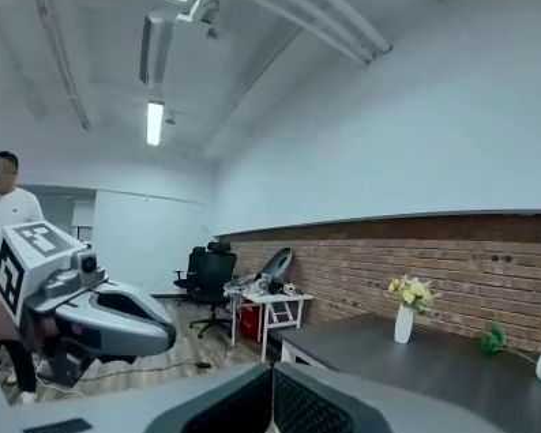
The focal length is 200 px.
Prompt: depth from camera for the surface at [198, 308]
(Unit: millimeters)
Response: The depth is 3387 mm.

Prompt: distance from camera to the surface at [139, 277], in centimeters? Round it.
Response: The depth is 361 cm.

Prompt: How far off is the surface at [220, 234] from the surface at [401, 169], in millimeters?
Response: Roughly 3398 mm in a straight line.

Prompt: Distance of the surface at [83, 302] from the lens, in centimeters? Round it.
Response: Looks like 14 cm.

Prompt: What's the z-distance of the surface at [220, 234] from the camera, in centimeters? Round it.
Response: Maybe 399 cm.

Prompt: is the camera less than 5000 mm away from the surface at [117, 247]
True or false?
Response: true

